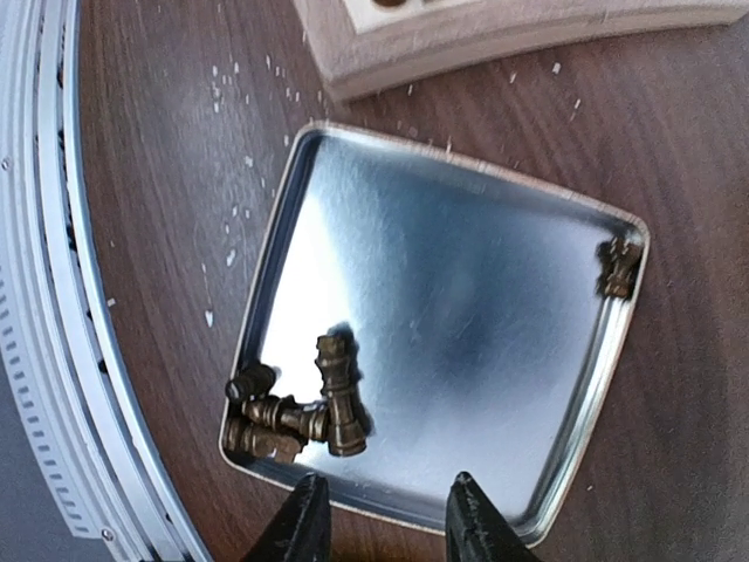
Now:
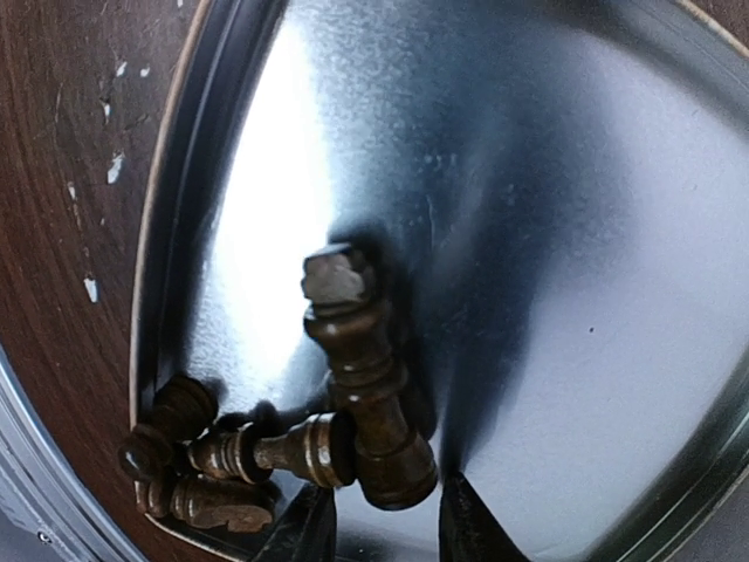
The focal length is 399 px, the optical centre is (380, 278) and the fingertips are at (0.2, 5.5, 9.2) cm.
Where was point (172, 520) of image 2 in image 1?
[240, 452]
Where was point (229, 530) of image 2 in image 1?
[275, 461]
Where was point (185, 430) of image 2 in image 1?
[260, 385]
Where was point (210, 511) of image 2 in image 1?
[265, 441]
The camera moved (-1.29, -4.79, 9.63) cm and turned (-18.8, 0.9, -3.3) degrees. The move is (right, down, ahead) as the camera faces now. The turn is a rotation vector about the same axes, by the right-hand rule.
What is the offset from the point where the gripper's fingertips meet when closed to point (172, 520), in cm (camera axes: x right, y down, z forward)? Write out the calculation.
In image 1: (240, 452)
Lens distortion: too large to triangulate
Depth ≈ 9.3 cm
Right of the camera ≈ -6.2 cm
Down from the camera ≈ 7.3 cm
From the fingertips = (right, down, depth) - fingertips = (-6.2, 7.3, 9.3) - (0.2, 5.5, 9.2) = (-6.4, 1.8, 0.1) cm
Between the fingers? no
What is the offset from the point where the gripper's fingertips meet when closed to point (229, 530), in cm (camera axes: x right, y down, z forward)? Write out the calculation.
In image 1: (275, 461)
Lens distortion: too large to triangulate
Depth ≈ 9.2 cm
Right of the camera ≈ -4.3 cm
Down from the camera ≈ 7.2 cm
From the fingertips = (right, down, depth) - fingertips = (-4.3, 7.2, 9.2) - (0.2, 5.5, 9.2) = (-4.5, 1.7, 0.0) cm
Between the fingers? maybe
